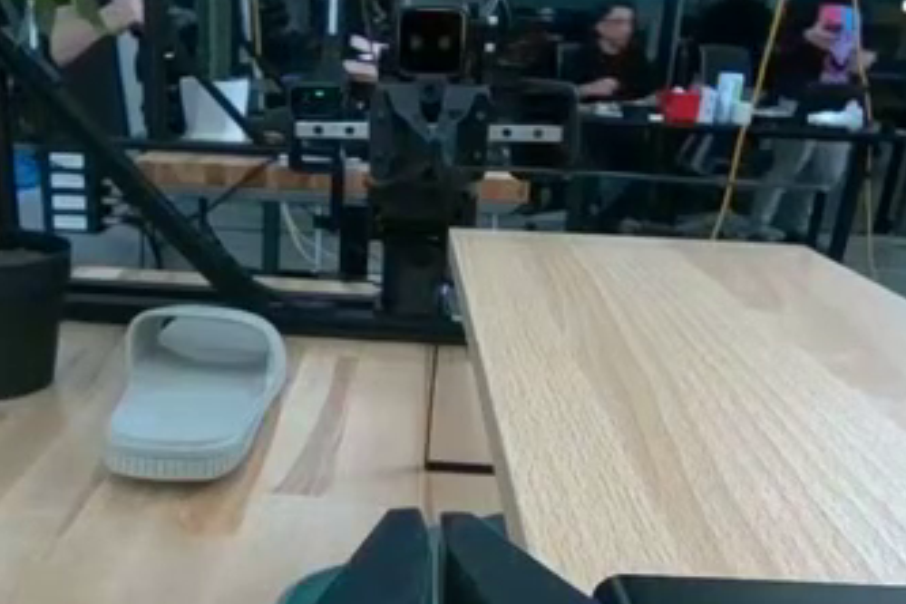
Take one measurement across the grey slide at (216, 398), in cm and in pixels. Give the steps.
Real size ≈ 9.5 cm
Edge pixels: (128, 383), (267, 408)
Size in pixels = √((267 - 128)² + (408 - 383)²) = 141 px
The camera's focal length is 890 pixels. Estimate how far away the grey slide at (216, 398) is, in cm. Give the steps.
Distance = focal length × real size / size in pixels = 890 × 9.5 / 141 = 60.0 cm
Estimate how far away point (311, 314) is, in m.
0.77
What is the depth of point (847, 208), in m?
4.42
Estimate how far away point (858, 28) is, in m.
4.30
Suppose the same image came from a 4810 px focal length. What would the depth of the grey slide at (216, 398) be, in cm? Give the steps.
Distance = focal length × real size / size in pixels = 4810 × 9.5 / 141 = 324.1 cm
